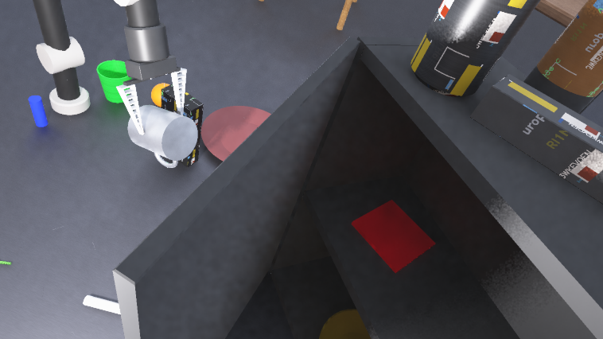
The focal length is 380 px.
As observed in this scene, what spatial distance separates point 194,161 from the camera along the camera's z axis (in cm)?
93.6

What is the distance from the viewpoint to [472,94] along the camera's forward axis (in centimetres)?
40.7

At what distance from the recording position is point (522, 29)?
2.309 m

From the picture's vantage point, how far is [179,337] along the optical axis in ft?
1.087

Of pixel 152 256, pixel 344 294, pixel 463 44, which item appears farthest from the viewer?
pixel 344 294

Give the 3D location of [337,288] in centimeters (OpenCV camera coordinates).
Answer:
(7.3, 24.5, 79.4)

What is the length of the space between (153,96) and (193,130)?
13.98 inches

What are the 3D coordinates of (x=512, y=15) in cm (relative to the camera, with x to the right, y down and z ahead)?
(17.7, -12.9, 32.7)

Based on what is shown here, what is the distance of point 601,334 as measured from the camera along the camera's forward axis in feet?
0.829

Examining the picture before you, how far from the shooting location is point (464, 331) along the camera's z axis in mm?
509

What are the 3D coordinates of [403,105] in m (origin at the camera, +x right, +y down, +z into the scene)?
(0.101, -0.064, 0.384)

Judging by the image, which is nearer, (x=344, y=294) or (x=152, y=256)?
(x=152, y=256)

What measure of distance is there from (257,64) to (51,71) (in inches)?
25.90

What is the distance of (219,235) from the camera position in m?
0.283

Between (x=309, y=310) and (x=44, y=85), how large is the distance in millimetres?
904

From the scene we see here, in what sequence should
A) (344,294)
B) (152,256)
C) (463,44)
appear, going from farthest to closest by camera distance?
(344,294)
(463,44)
(152,256)

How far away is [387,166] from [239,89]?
0.699m

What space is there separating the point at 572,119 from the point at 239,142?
2.622 feet

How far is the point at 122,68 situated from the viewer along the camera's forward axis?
3.326 ft

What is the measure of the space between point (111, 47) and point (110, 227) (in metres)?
0.694

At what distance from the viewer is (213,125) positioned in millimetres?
1037
